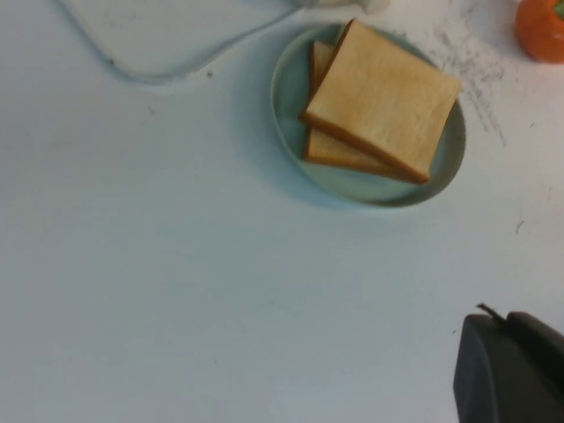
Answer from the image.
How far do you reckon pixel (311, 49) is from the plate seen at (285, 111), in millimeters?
62 mm
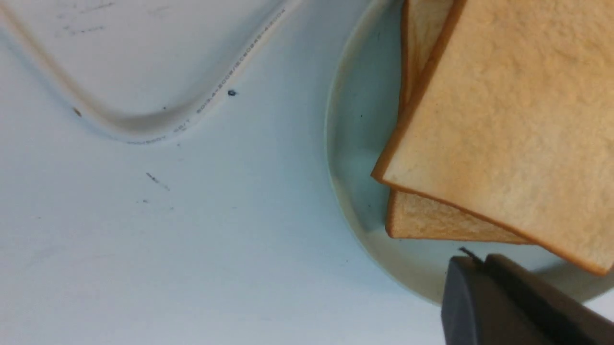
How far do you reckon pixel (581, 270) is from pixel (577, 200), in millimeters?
53 mm
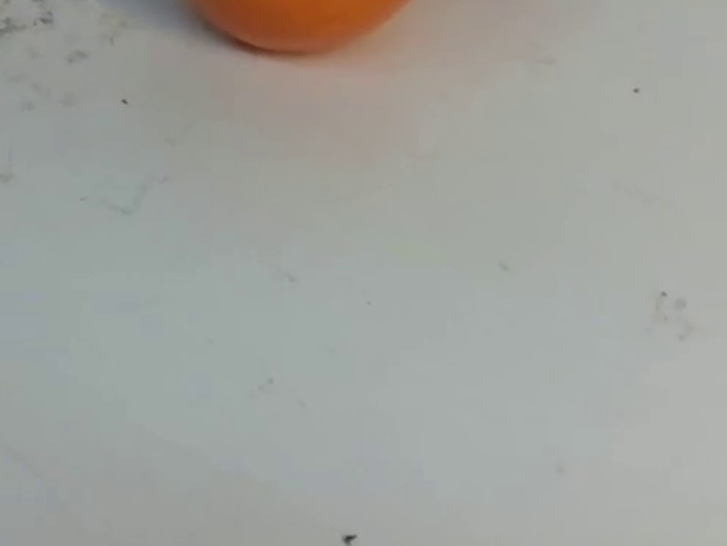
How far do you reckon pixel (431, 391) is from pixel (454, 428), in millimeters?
11 mm
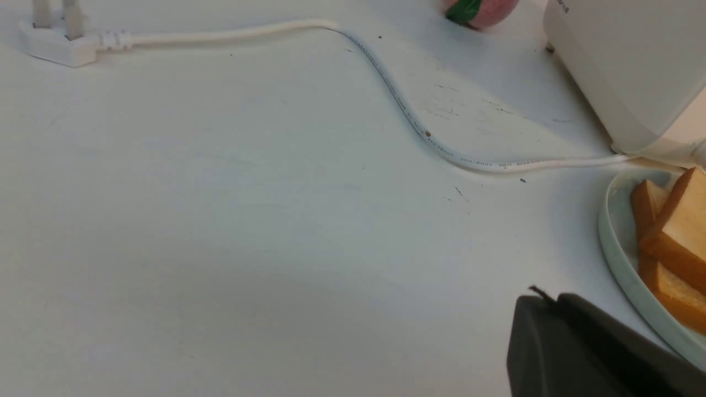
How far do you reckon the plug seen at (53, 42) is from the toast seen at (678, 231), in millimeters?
370 mm
